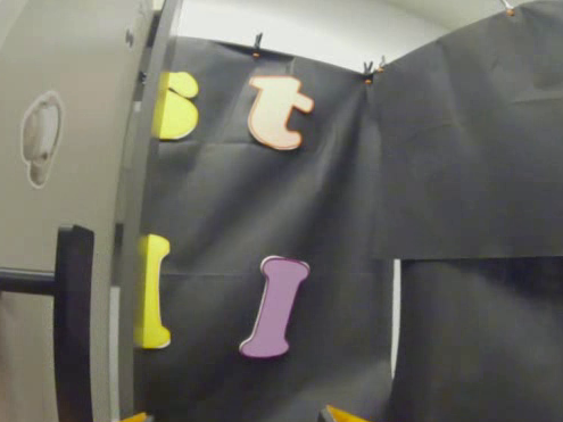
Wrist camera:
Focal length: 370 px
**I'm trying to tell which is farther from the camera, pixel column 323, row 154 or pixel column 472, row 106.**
pixel column 323, row 154

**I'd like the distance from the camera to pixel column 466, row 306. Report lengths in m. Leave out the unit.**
0.72

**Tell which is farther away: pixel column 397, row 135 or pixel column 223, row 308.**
pixel column 397, row 135

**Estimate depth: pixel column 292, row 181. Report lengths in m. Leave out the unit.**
1.01

